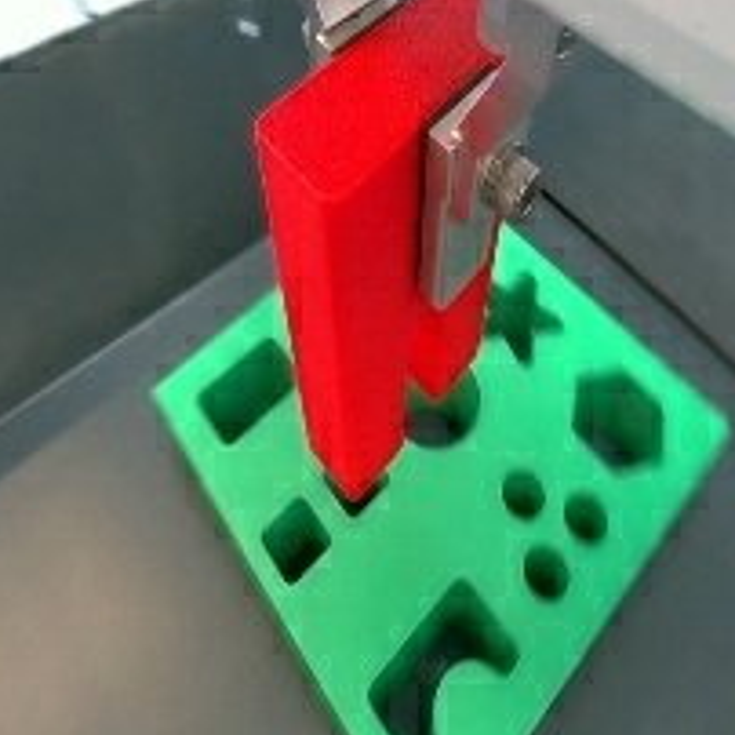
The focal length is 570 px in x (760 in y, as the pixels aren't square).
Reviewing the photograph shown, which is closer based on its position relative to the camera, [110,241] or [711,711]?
[711,711]

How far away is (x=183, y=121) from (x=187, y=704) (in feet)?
0.88

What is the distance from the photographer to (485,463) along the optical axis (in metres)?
0.30

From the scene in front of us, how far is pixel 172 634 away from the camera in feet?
1.02

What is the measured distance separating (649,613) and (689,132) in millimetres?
249

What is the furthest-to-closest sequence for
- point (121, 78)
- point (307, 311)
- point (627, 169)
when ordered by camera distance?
1. point (627, 169)
2. point (121, 78)
3. point (307, 311)

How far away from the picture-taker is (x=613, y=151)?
42.1cm

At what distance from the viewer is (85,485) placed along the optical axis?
13.90 inches

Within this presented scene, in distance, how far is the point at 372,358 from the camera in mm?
153

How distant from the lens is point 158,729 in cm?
29.1

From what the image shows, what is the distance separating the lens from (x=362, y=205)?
0.12m

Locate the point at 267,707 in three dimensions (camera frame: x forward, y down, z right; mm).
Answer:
(294, 130, -51)

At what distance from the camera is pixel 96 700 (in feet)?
0.97

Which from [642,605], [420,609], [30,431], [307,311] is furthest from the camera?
[30,431]

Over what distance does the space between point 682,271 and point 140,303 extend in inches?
15.22

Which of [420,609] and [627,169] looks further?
[627,169]

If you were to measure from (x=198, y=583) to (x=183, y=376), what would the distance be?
0.289 ft

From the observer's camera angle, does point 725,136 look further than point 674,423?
Yes

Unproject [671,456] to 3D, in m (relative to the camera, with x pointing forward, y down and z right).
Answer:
(0.296, 0.035, 0.160)

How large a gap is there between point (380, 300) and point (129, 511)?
0.26m

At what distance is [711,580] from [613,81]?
0.27m

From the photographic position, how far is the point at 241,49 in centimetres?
38.5

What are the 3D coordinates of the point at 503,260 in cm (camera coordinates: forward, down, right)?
(36.3, -5.2, 8.8)
